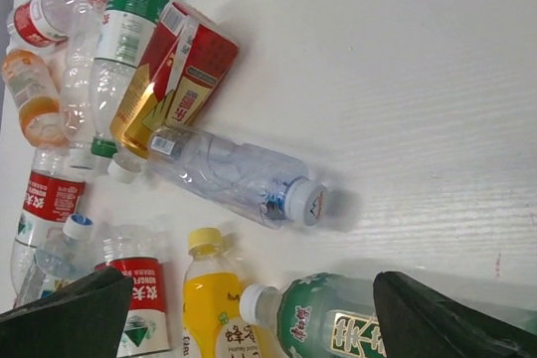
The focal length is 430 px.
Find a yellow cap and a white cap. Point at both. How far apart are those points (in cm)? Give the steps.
Yellow cap: at (204, 236), depth ≈ 37.0 cm
White cap: at (306, 191), depth ≈ 29.8 cm
Difference across the image ≈ 8.7 cm
Depth difference = 37.0 − 29.8 = 7.2 cm
Distance = √(difference across the image² + depth difference²) = √(8.7² + 7.2²) = 11.3 cm
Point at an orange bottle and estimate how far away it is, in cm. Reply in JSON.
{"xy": [25, 74], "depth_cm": 60.4}
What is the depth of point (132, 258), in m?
0.408
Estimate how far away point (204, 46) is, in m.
0.372
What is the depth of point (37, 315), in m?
0.093
